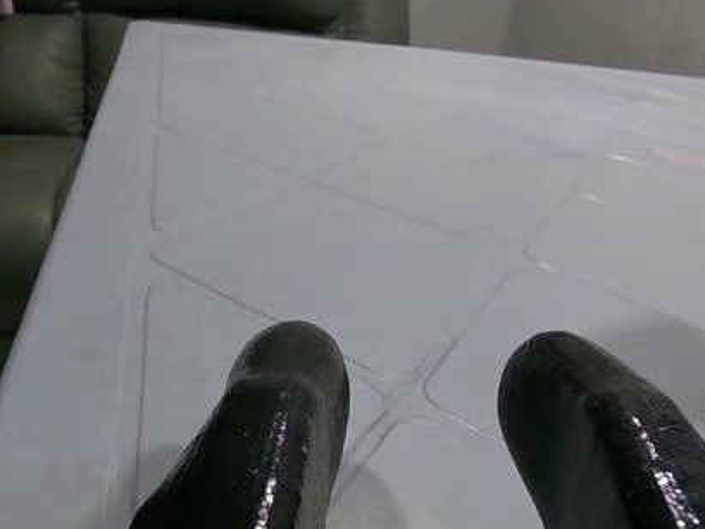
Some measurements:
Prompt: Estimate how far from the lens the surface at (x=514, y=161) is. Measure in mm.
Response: ~438 millimeters

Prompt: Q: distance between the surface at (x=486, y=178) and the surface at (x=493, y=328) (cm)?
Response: ~17.7 centimeters

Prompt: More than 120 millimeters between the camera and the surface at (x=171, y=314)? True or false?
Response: true

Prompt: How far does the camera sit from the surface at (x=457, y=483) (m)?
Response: ~0.162 meters

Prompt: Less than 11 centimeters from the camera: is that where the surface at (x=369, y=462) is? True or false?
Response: false

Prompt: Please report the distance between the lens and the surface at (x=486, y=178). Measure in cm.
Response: ~39.5 centimeters

